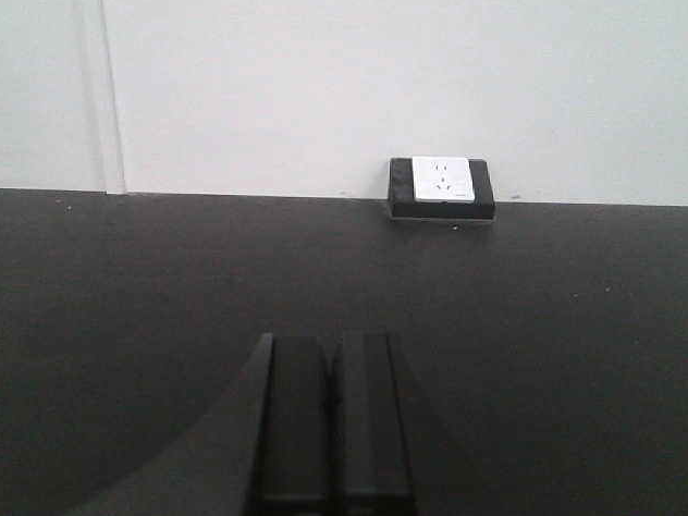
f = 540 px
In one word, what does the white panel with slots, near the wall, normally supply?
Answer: Electricity
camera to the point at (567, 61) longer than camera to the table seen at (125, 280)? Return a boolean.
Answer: True
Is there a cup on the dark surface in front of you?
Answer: No, there isn't.
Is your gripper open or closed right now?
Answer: Closed, or very nearly.
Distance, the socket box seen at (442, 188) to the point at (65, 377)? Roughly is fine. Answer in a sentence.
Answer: My estimate is 54cm.
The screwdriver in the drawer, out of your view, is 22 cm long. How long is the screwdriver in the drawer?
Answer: 22 cm
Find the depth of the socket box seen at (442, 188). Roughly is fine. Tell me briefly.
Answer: About 77cm.
